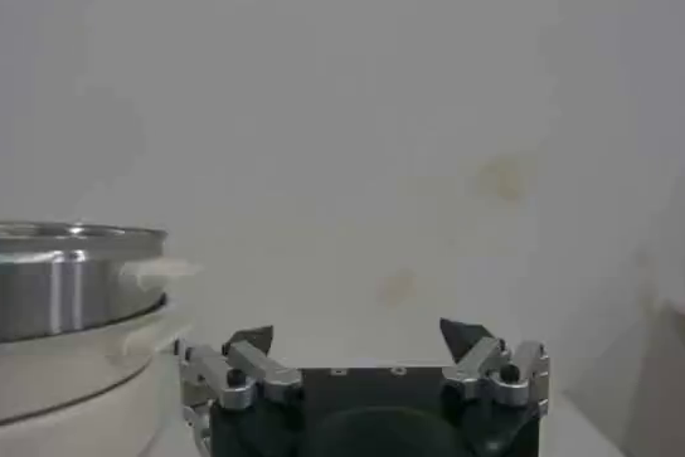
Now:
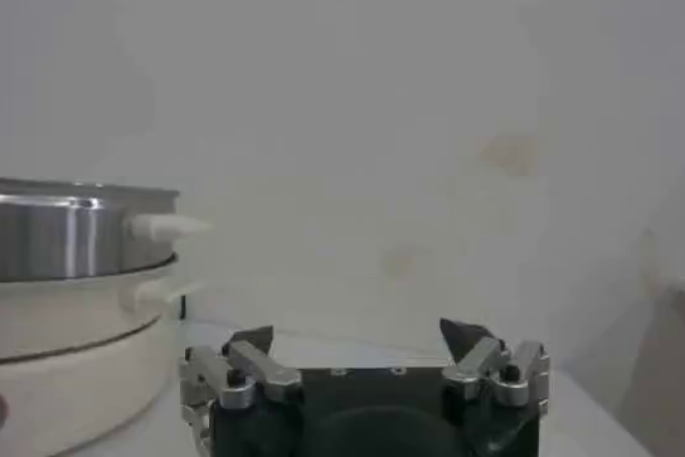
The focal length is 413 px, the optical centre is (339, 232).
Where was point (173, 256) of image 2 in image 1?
[162, 299]
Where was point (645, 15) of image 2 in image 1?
[628, 42]
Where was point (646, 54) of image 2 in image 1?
[631, 80]
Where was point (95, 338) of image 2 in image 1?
[81, 392]
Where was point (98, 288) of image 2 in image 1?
[85, 342]
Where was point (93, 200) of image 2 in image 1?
[77, 252]
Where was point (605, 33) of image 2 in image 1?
[589, 59]
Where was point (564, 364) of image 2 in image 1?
[565, 390]
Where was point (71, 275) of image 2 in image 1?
[56, 330]
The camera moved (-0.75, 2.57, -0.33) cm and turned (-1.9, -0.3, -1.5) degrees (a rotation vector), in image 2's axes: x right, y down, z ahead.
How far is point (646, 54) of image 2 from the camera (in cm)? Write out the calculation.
In image 1: (631, 80)
Lens distortion: small
Without the rotation = (631, 80) rotated by (1.9, 0.3, 1.5) degrees = (642, 72)
Parallax in y = 72 - 54 = 18 px
Pixels from centre = 72 - 232 = -160 px
Depth = (focal length · move down - pixels from centre · move ahead) / parallax = (413 · 2.57 - (-160) · (-0.33)) / 18 = (1061.41 - 52.8) / 18 = 1008.61 / 18 = 56.0 cm
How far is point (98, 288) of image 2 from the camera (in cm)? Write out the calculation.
In image 1: (85, 342)
Lens distortion: small
Without the rotation = (85, 342) rotated by (1.9, 0.3, 1.5) degrees = (87, 321)
Parallax in y = 321 - 288 = 33 px
Pixels from centre = 321 - 232 = 89 px
Depth = (focal length · move down - pixels from centre · move ahead) / parallax = (413 · 2.57 - 89 · (-0.33)) / 33 = (1061.41 - (-29.37)) / 33 = 1090.78 / 33 = 33.1 cm
